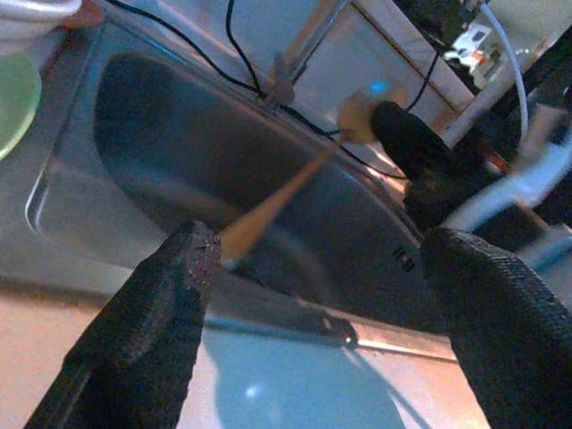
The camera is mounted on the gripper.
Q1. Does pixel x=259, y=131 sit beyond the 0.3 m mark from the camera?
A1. Yes

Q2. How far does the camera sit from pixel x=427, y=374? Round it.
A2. 0.24 m

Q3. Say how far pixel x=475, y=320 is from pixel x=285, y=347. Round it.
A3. 0.12 m

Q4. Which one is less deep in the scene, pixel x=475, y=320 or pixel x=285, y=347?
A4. Pixel x=475, y=320

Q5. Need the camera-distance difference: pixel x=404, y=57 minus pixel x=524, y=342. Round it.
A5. 0.55 m

